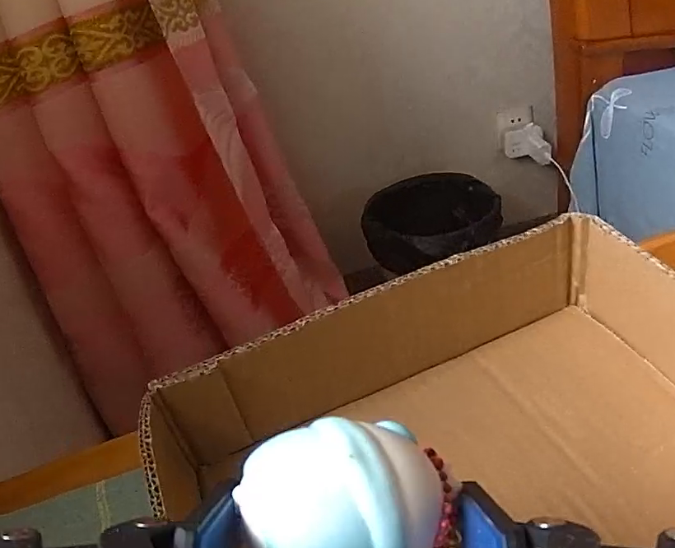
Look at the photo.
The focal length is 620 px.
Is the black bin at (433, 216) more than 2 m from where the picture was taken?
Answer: no
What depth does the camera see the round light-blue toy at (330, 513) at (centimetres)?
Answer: 10.4
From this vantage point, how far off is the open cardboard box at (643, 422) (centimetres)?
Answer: 26.3
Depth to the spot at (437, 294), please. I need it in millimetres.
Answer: 308
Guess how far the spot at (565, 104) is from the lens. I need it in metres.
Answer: 1.080
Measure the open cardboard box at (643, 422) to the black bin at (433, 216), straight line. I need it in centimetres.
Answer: 92.8
